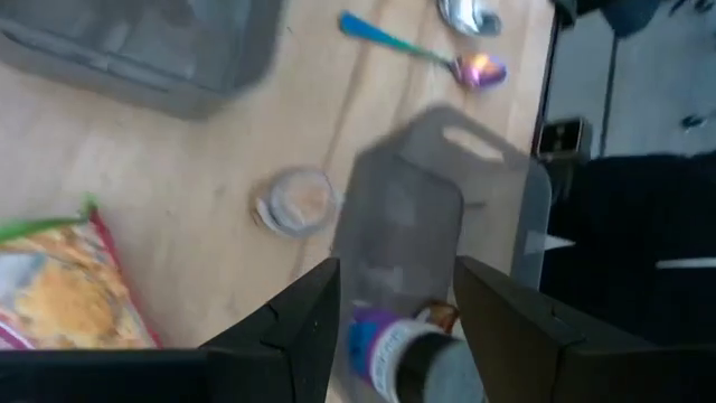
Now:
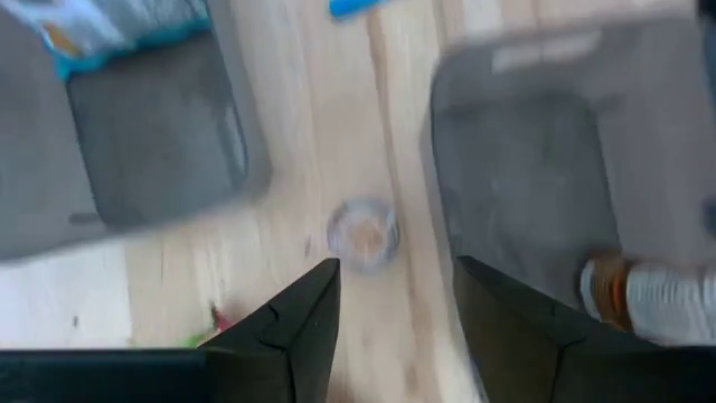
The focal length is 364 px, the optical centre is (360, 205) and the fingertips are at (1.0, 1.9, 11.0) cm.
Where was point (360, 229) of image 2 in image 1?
[315, 189]
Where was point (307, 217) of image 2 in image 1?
[236, 162]
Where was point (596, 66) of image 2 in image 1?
[483, 176]
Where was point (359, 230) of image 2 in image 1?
[311, 190]
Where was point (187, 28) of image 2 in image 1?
out of view
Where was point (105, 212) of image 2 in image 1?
out of view
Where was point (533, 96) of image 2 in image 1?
[435, 175]
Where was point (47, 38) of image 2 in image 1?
out of view
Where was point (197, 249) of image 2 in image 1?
[96, 132]
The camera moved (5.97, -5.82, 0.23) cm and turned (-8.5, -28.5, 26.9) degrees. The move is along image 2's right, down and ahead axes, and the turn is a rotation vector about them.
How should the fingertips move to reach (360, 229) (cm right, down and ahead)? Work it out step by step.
Match in image 1: (315, 189)
Lens distortion: small
Corrected for the turn = (315, 189) rotated by (8.5, 28.5, -26.9) degrees = (480, 112)
Shift in x = 480 - 360 = 120 px
Pixels from centre = 480 - 360 = 120 px
Depth = (focal length * move right - pixels from centre * move ahead) / shift = (364 * 5.97 - 120 * 0.23) / 120 = (2173.08 - 27.6) / 120 = 2145.48 / 120 = 17.9 cm
Right of the camera = (x - centre x) * depth / focal length = (360 - 360) * 17.9 / 364 = 0.0 cm
Down from the camera = (y - centre y) * depth / focal length = (229 - 205) * 17.9 / 364 = 1.2 cm
From the fingertips = (right, down, depth) - fingertips = (0.0, 1.2, 17.9) - (1.0, 1.9, 11.0) = (-1.0, -0.7, 6.9) cm
Between the fingers? no
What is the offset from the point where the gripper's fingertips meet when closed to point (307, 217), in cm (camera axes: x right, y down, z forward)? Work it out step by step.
Match in image 1: (236, 162)
Lens distortion: small
Corrected for the turn = (236, 162) rotated by (8.5, 28.5, -26.9) degrees = (397, 128)
Shift in x = 397 - 307 = 90 px
Pixels from centre = 397 - 360 = 37 px
Depth = (focal length * move right - pixels from centre * move ahead) / shift = (364 * 5.97 - 37 * 0.23) / 90 = (2173.08 - 8.51) / 90 = 2164.57 / 90 = 24.1 cm
Right of the camera = (x - centre x) * depth / focal length = (307 - 360) * 24.1 / 364 = -3.5 cm
Down from the camera = (y - centre y) * depth / focal length = (217 - 205) * 24.1 / 364 = 0.8 cm
From the fingertips = (right, down, depth) - fingertips = (-3.5, 0.8, 24.1) - (1.0, 1.9, 11.0) = (-4.5, -1.1, 13.1) cm
Between the fingers? no
